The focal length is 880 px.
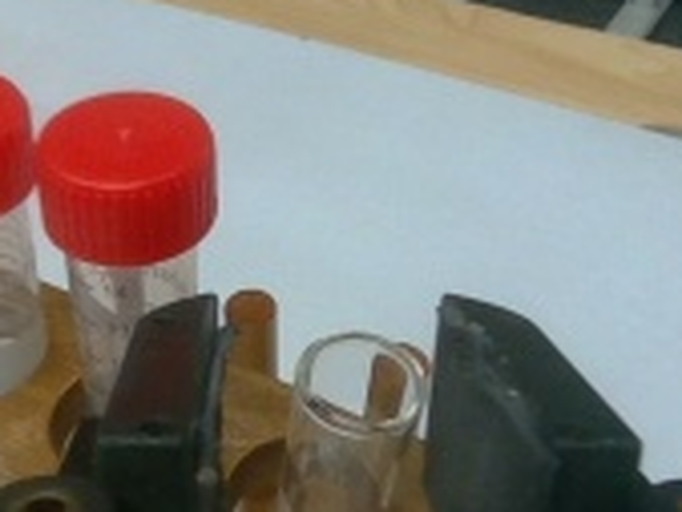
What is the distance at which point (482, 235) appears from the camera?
289 millimetres

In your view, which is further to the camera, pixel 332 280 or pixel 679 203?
pixel 679 203

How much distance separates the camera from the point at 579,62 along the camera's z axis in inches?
16.01

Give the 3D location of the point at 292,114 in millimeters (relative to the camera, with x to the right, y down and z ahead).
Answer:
(-19, -53, 336)

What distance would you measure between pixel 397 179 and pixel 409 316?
0.07 metres

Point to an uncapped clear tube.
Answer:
[345,449]

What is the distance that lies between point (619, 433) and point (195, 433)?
3.5 cm

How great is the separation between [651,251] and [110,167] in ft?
0.74

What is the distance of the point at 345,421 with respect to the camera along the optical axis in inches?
3.19

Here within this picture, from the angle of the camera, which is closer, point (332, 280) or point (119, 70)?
point (332, 280)

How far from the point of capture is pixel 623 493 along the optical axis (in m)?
0.07

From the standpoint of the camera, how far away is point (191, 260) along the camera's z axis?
0.10 metres

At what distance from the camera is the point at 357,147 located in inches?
12.71

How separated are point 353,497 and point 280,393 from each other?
0.143 feet

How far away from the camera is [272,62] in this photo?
1.192ft

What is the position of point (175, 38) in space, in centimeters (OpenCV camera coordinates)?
(-7.1, -9.3, 37.7)

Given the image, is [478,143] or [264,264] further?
[478,143]

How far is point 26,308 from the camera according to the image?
0.12 meters
